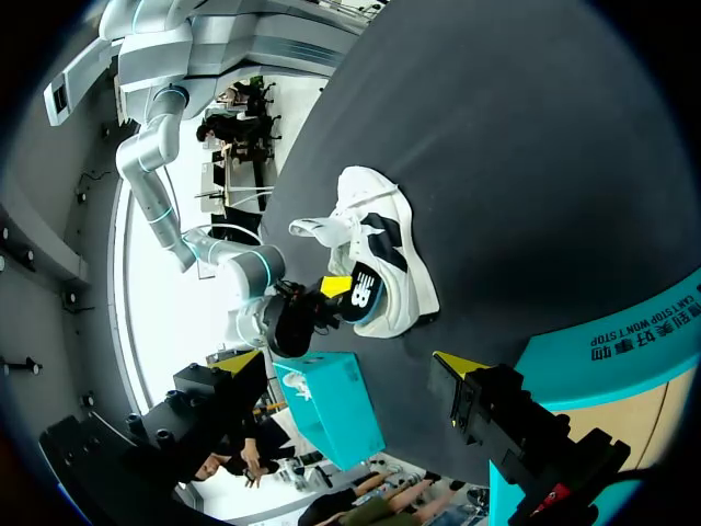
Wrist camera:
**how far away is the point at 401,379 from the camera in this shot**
412mm

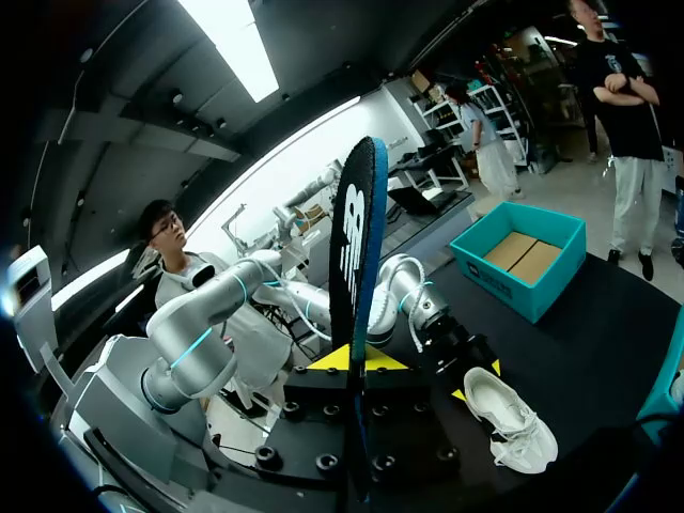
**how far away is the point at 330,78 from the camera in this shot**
3675mm

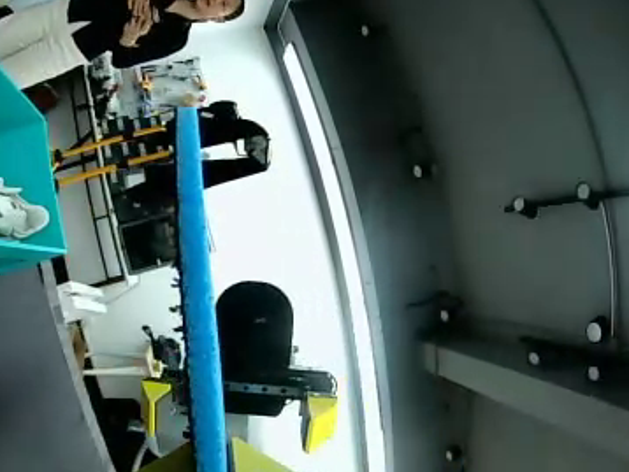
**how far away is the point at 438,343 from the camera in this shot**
3087mm

